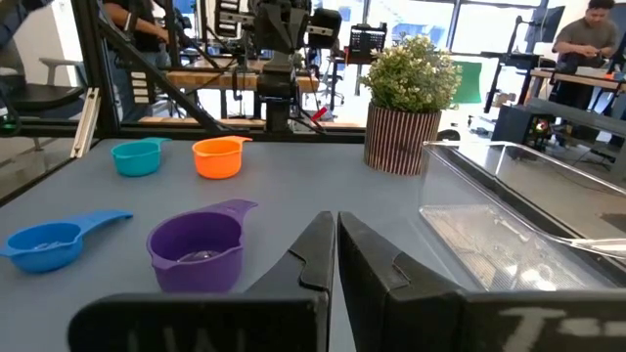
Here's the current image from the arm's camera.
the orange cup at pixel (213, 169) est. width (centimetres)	7.2
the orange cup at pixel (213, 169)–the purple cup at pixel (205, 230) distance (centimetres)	19.9
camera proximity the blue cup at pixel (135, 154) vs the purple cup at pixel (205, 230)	purple cup
